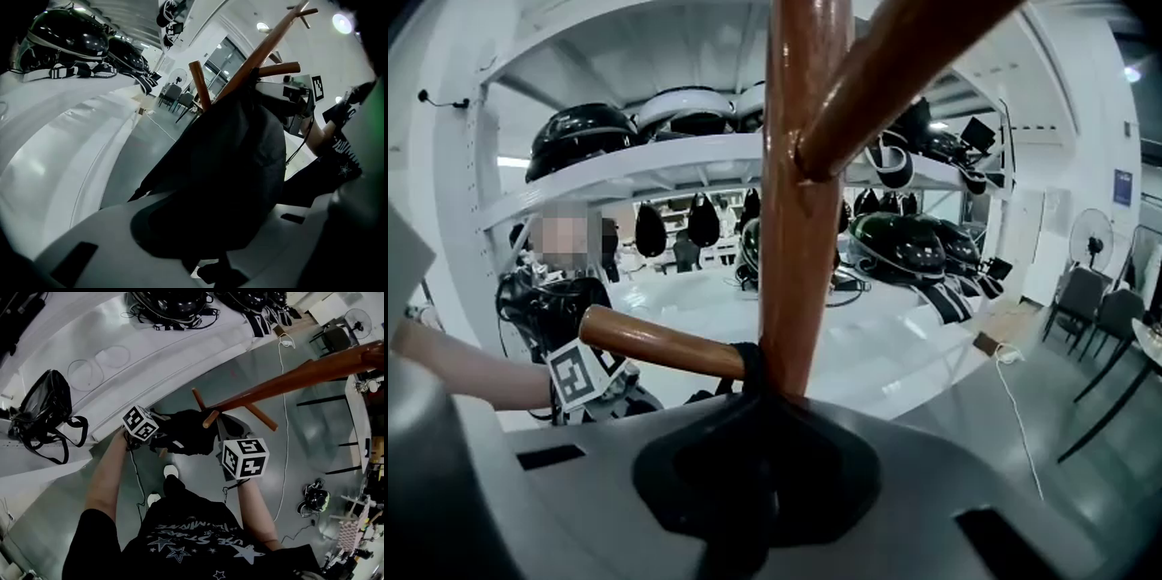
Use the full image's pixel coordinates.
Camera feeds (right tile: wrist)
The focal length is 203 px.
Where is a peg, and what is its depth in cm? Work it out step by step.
Pixel: (662, 344)
Opposite edges: (658, 365), (670, 328)
Apparent size = sqrt((670 - 658)**2 + (365 - 328)**2) = 39 px
Real size ~ 1.7 cm
Distance = focal length * real size / apparent size = 203 * 1.7 / 39 = 8.8 cm
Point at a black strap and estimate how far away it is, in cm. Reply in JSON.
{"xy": [747, 355], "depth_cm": 10.3}
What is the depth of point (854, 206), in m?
1.131
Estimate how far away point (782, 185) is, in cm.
8.2
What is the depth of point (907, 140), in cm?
42.4
